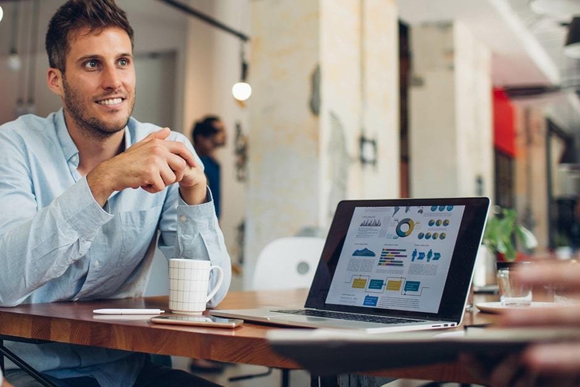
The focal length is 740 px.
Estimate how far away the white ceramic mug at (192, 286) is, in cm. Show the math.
Edges: (195, 259), (195, 314)
True size parallel to the image plane: about 11.4 cm
Size in pixels = 314 - 259 = 55 px
Distance = focal length * true size / size in pixels = 740 * 11.4 / 55 = 153.4 cm
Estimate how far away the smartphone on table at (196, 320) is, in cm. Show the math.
Edges: (151, 317), (243, 324)
True size parallel to the image plane: about 16.4 cm
Size in pixels = sqrt((243 - 151)^2 + (324 - 317)^2) = 92 px
Distance = focal length * true size / size in pixels = 740 * 16.4 / 92 = 131.9 cm
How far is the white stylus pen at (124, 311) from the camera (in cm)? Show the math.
Edges: (92, 312), (164, 312)
True size parallel to the image plane: about 14.1 cm
Size in pixels = 164 - 92 = 72 px
Distance = focal length * true size / size in pixels = 740 * 14.1 / 72 = 144.9 cm
